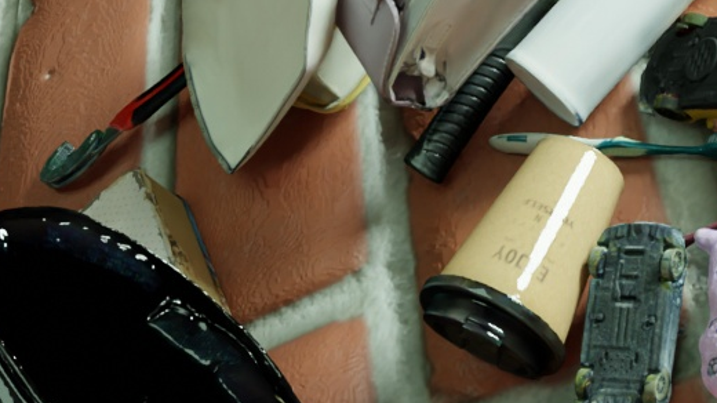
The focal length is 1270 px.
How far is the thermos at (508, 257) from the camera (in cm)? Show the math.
Edges: (570, 136), (491, 365)
Real size parallel to the image plane ~ 14.3 cm
Size in pixels = sqrt((570 - 491)**2 + (365 - 136)**2) = 242 px
Distance = focal length * real size / size in pixels = 1270 * 14.3 / 242 = 75.0 cm
